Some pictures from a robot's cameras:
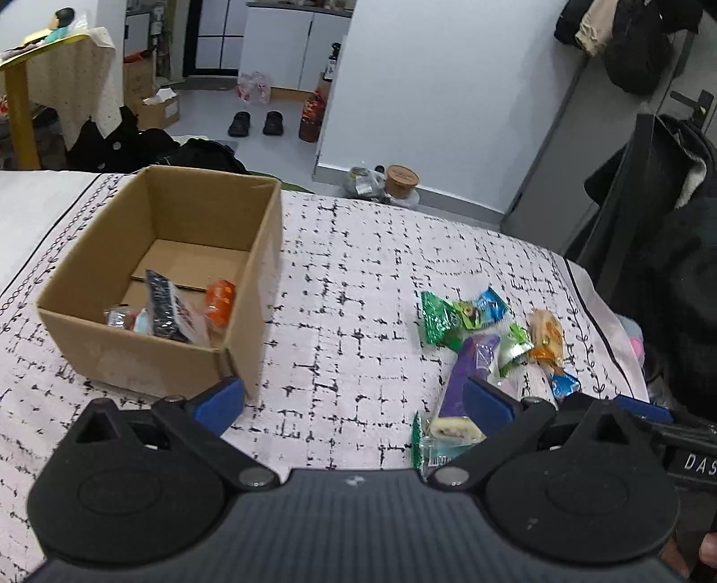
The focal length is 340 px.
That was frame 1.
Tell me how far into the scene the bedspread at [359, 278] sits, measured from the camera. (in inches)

14.9 in

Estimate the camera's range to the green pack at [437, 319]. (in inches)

12.5 in

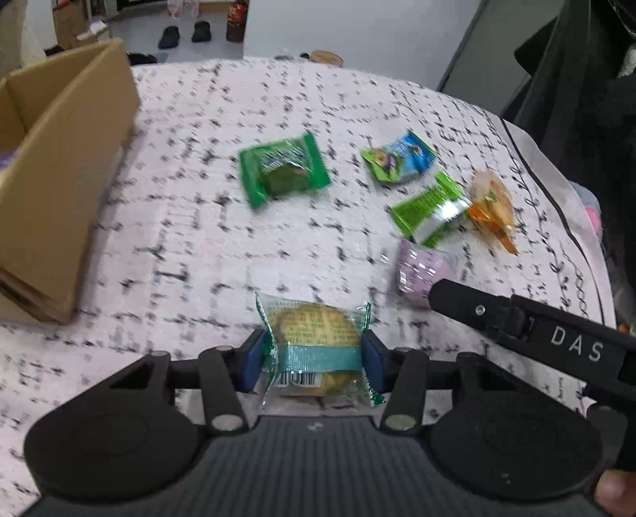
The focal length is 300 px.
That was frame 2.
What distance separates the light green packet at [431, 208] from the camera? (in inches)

7.6 in

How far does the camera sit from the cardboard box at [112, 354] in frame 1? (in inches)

7.0 in

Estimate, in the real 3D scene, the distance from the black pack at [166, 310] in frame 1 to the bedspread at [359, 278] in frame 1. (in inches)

8.7 in

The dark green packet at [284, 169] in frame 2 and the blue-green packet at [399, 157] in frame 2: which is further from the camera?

the blue-green packet

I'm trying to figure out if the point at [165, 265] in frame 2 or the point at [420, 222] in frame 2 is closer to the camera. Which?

the point at [165, 265] in frame 2

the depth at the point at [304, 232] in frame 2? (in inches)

7.9 in

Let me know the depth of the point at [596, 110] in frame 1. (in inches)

33.9 in

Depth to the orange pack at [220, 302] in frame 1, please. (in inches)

11.0 in

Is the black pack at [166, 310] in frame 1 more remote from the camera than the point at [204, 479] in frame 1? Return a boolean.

true

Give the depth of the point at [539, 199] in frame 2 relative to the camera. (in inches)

10.5 in

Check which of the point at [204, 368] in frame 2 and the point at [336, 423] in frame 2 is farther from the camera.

the point at [204, 368] in frame 2

